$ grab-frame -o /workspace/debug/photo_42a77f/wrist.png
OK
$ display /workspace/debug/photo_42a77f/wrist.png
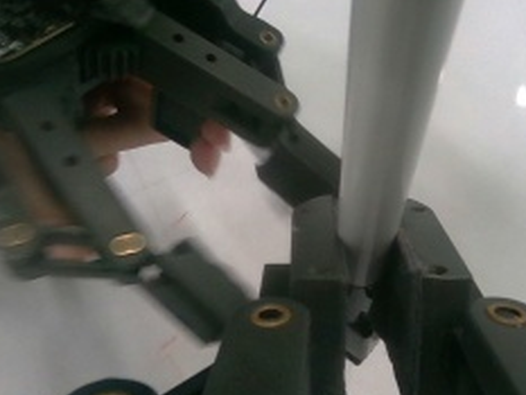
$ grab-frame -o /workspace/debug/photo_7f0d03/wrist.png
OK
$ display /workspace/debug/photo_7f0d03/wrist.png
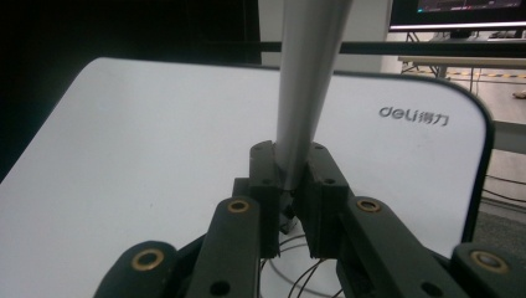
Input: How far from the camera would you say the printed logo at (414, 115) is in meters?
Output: 0.13 m
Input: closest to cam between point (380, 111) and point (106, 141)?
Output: Point (380, 111)
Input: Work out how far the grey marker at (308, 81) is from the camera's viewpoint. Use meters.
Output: 0.06 m
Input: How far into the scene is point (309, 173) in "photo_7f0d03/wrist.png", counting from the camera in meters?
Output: 0.09 m
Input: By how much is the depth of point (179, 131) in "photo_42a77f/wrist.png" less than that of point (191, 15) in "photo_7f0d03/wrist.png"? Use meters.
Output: 0.95 m
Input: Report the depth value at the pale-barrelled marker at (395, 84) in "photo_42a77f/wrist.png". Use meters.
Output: 0.06 m
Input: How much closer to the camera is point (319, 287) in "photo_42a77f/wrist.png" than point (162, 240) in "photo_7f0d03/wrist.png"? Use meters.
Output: 0.09 m
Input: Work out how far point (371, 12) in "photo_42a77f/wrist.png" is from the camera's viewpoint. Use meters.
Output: 0.05 m
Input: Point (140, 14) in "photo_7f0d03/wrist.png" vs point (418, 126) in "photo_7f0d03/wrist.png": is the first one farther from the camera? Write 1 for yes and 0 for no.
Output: 1
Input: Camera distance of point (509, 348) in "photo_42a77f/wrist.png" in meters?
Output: 0.06 m
